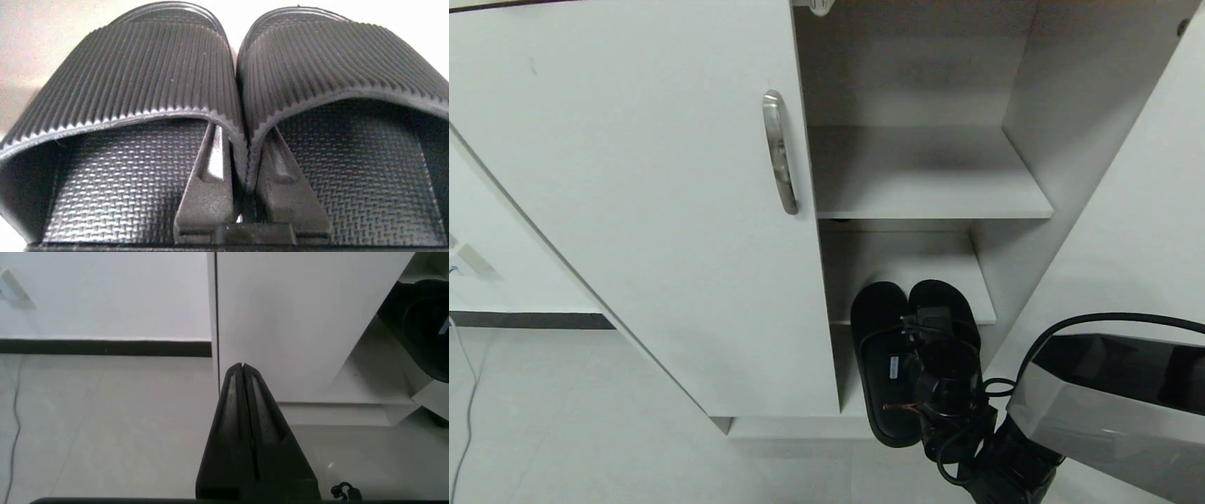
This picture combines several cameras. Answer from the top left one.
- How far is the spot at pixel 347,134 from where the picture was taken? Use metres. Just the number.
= 0.145
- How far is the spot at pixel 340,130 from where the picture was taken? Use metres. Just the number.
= 0.145
